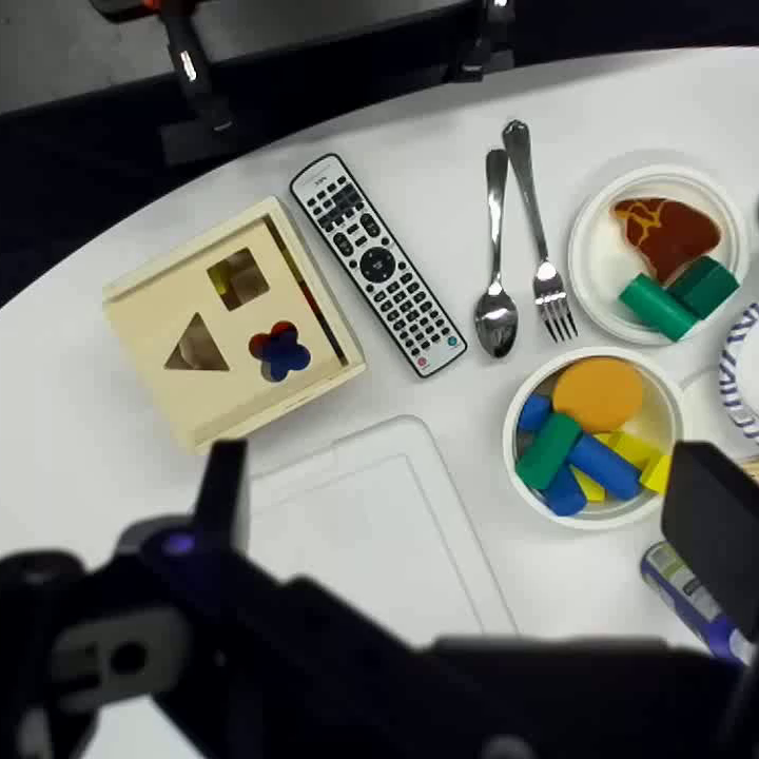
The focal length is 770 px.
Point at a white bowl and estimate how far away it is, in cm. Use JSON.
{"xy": [658, 423], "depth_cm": 68.4}
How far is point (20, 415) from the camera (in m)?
0.71
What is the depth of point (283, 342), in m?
0.56
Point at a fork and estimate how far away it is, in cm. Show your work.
Position in the image: (550, 296)
Edge pixels: (509, 122), (562, 340)
Span in the image = sqrt((562 - 509)^2 + (340 - 122)^2) = 224 px
True span: about 19.4 cm
Depth = focal length * true span / span in the image = 770 * 19.4 / 224 = 66.7 cm
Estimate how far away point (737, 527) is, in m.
0.13
